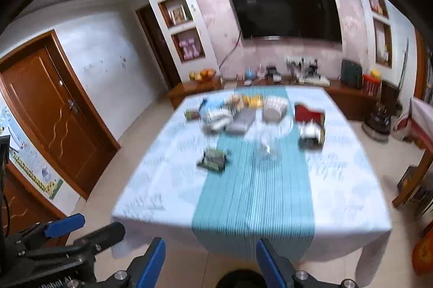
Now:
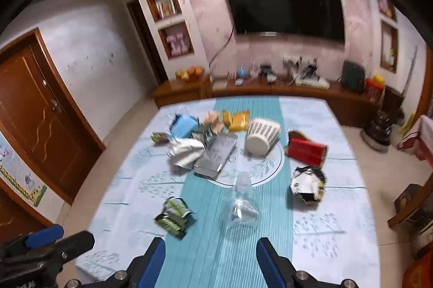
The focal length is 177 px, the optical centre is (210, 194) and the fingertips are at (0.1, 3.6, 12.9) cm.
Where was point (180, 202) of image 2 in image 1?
[218, 150]
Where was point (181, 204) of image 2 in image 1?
[219, 150]
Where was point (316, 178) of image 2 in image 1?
[318, 127]
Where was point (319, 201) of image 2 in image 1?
[322, 145]
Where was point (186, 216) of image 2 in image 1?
[225, 155]
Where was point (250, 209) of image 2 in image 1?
[273, 148]
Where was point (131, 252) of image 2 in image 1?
[175, 191]
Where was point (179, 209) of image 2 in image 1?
[219, 153]
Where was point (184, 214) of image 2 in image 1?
[223, 153]
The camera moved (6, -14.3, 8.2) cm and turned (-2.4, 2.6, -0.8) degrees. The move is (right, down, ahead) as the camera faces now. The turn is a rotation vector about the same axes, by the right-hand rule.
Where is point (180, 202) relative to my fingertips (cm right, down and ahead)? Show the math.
Match in image 1: (218, 150)
Lens distortion: small
Without the rotation = (218, 150) rotated by (2.4, -2.6, 0.8) degrees = (211, 142)
Shift in y = 142 - 202 = -60 px
Pixels from centre = 142 - 194 = -52 px
Depth = (focal length * move down - pixels from centre * move ahead) / shift = (177 * (-14.3) - (-52) * 8.2) / (-60) = (-2531.1 - (-426.4)) / (-60) = -2104.7 / (-60) = 35.1 cm
Right of the camera = (x - centre x) * depth / focal length = (180 - 210) * 35.1 / 177 = -5.9 cm
Down from the camera = (y - centre y) * depth / focal length = (202 - 194) * 35.1 / 177 = 1.6 cm
Offset = (right, down, depth) - fingertips = (-5.9, 1.6, 35.1) - (0.1, 3.6, 12.9) = (-6.0, -2.0, 22.2) cm
Between the fingers? no
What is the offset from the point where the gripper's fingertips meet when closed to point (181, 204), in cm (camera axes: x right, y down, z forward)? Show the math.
Match in image 1: (219, 150)
Lens distortion: small
Without the rotation = (219, 150) rotated by (2.4, -2.6, 0.8) degrees = (212, 142)
Shift in y = 142 - 204 = -62 px
Pixels from centre = 142 - 194 = -52 px
Depth = (focal length * move down - pixels from centre * move ahead) / shift = (177 * (-14.3) - (-52) * 8.2) / (-62) = (-2531.1 - (-426.4)) / (-62) = -2104.7 / (-62) = 33.9 cm
Right of the camera = (x - centre x) * depth / focal length = (181 - 210) * 33.9 / 177 = -5.6 cm
Down from the camera = (y - centre y) * depth / focal length = (204 - 194) * 33.9 / 177 = 1.9 cm
Offset = (right, down, depth) - fingertips = (-5.6, 1.9, 33.9) - (0.1, 3.6, 12.9) = (-5.7, -1.7, 21.0) cm
Between the fingers? no
